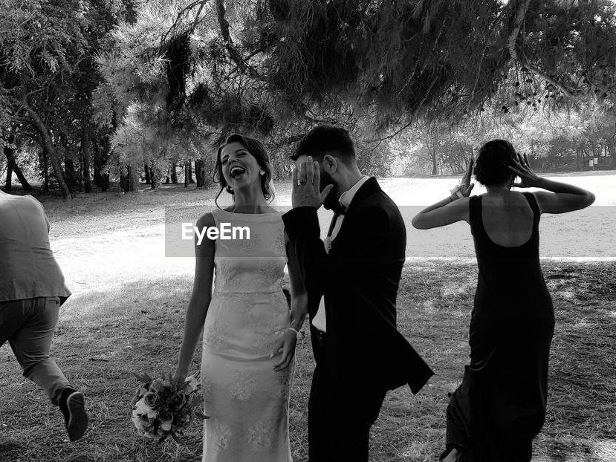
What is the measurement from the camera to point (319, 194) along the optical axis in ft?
6.73

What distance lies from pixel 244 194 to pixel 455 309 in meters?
5.06

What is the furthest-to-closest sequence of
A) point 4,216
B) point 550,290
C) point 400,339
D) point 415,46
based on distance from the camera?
point 550,290 > point 415,46 > point 4,216 > point 400,339

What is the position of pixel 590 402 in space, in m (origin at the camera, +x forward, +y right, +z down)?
(3.91, 1.85, 1.13)

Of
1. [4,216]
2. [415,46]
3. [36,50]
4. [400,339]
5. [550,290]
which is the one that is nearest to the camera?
[400,339]

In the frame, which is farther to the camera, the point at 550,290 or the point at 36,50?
the point at 36,50

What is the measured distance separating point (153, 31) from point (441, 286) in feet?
16.2

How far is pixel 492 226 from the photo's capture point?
264 centimetres

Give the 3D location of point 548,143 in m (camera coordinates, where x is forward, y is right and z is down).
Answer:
(35.07, 14.12, -5.12)

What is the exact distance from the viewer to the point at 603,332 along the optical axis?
569cm

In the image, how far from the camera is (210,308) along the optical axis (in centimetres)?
237

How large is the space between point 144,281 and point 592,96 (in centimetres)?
654

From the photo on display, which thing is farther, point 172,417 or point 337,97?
point 337,97

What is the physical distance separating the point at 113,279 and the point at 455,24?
21.4 feet

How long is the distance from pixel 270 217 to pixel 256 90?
162 inches

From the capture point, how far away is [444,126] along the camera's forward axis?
22.3 ft

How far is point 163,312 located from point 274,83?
2.98m

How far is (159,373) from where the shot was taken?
4.80 meters

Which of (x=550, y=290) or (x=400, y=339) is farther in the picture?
(x=550, y=290)

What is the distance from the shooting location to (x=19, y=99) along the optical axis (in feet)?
64.1

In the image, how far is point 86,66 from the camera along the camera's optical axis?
20.0 metres

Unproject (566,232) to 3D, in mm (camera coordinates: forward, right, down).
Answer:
(13762, 5950, 43)

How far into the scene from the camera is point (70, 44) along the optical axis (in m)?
18.0
